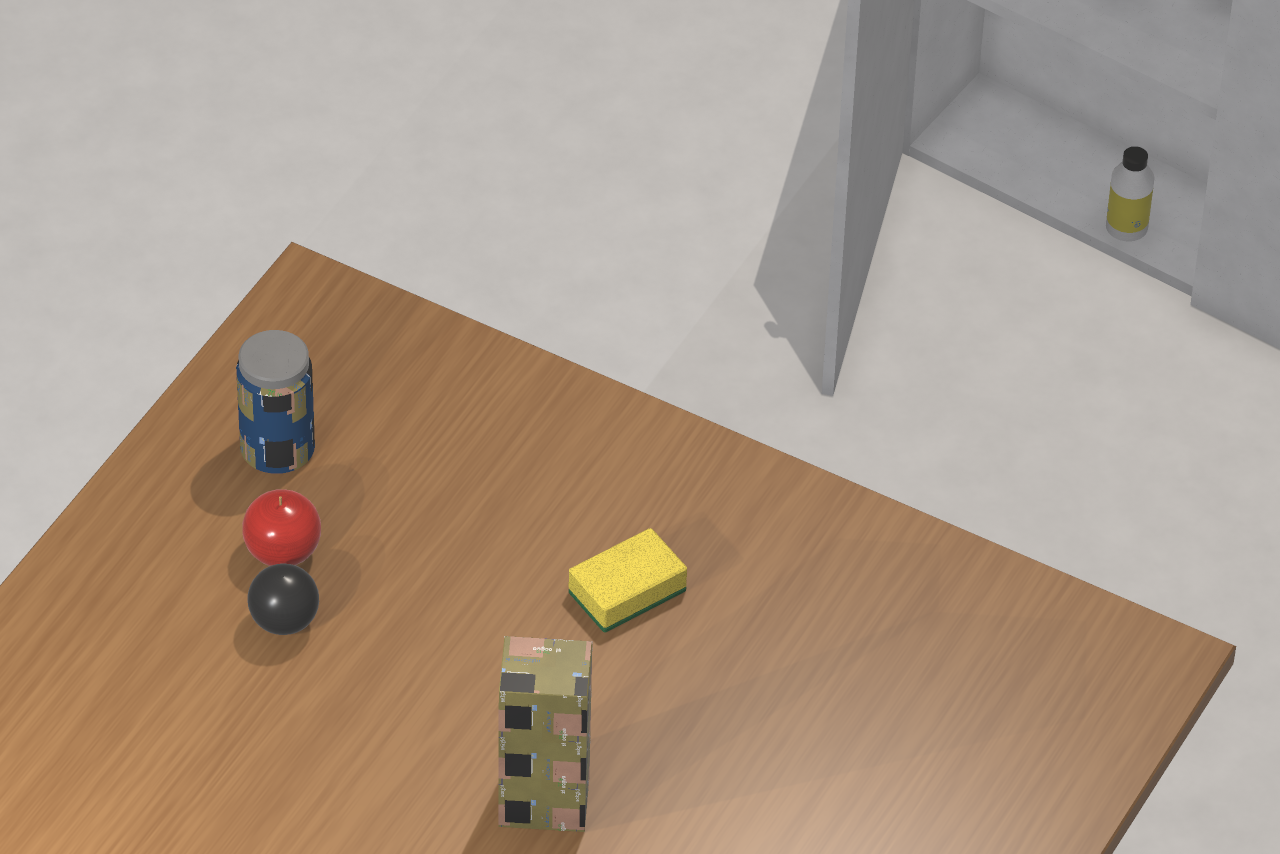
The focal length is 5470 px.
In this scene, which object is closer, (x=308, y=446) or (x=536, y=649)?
(x=536, y=649)

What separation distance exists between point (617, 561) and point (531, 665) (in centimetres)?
31.4

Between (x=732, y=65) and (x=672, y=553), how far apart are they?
1848 millimetres

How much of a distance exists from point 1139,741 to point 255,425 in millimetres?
886

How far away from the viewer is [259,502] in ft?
16.825

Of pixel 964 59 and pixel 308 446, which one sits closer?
pixel 308 446

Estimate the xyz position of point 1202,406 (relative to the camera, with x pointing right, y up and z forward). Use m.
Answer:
(0.670, 0.024, 6.516)

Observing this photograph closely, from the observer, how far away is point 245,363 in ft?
16.892

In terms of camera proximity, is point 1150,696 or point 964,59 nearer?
point 1150,696

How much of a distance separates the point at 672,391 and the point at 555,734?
169.5cm

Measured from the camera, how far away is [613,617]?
5103 millimetres

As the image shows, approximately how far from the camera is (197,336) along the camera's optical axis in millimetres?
6559

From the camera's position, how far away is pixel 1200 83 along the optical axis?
642.9 cm

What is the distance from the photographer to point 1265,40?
20.526 feet

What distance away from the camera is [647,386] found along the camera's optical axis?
21.389 ft

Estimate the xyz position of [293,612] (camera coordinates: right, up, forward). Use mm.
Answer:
(-320, -171, 5060)

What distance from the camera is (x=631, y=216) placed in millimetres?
6708
